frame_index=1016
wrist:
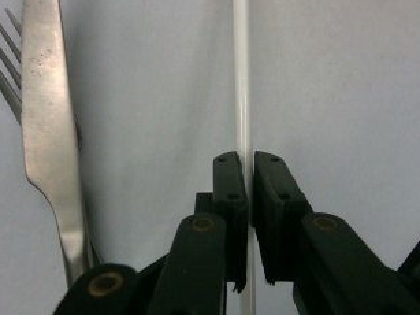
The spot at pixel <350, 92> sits 0.144 m from the camera.
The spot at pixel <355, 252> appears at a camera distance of 0.059 m.
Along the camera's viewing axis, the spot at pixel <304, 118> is 0.143 m out.
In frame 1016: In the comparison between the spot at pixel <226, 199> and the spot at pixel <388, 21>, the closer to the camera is the spot at pixel <226, 199>.
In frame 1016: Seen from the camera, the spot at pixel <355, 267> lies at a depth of 0.055 m.
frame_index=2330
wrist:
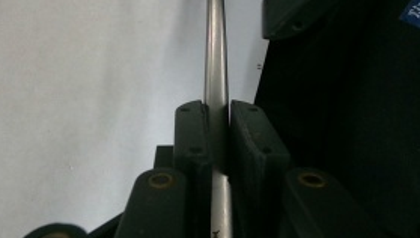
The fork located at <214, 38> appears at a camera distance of 0.091 m.
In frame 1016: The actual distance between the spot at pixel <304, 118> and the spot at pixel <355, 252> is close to 0.093 m.
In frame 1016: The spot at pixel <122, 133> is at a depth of 0.139 m.
